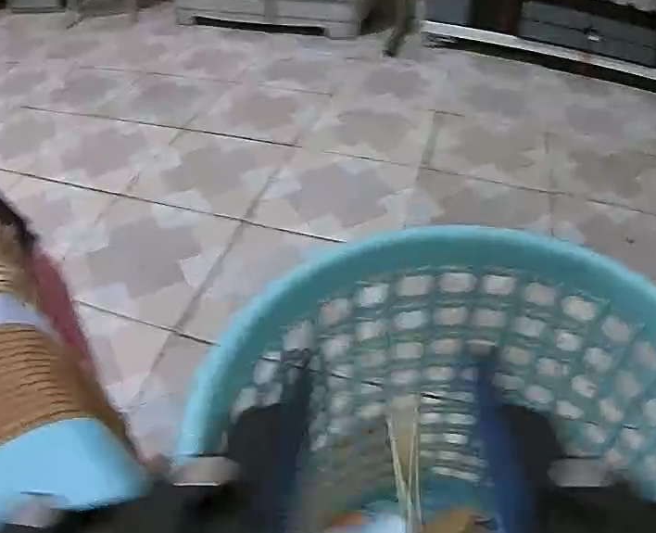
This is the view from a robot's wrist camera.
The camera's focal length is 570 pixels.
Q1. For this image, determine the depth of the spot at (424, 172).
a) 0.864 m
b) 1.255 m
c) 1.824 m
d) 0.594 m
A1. b

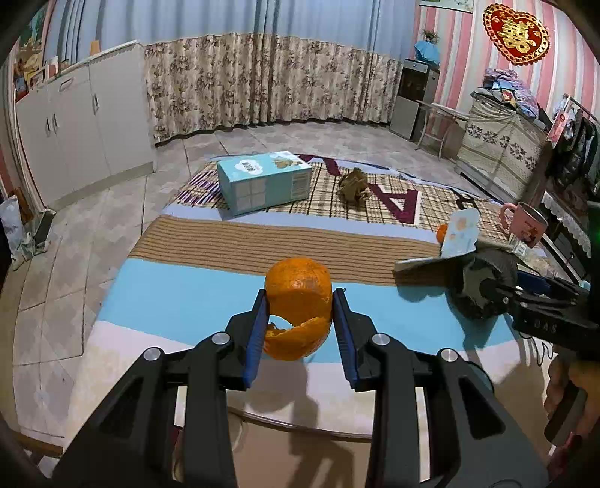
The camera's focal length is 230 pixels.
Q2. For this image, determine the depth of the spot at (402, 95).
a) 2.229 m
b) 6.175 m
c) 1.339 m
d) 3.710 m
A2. a

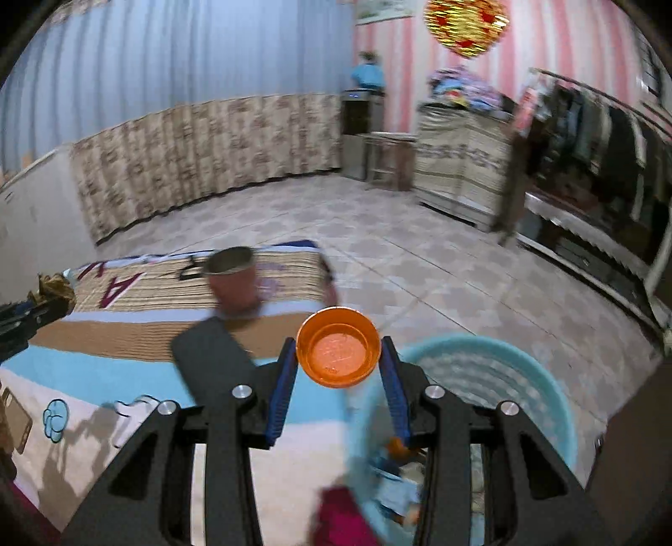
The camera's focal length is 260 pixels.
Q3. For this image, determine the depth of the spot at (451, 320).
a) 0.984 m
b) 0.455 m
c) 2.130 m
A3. a

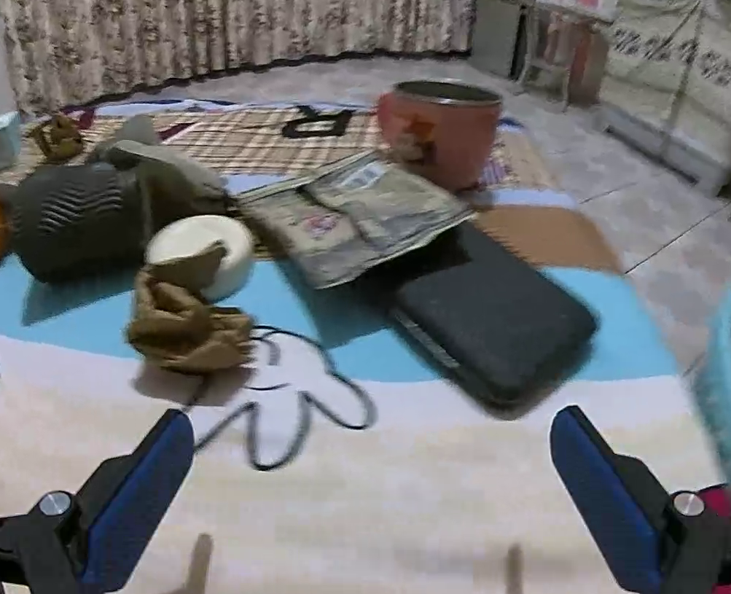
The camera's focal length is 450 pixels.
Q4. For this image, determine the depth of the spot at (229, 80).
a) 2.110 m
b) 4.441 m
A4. a

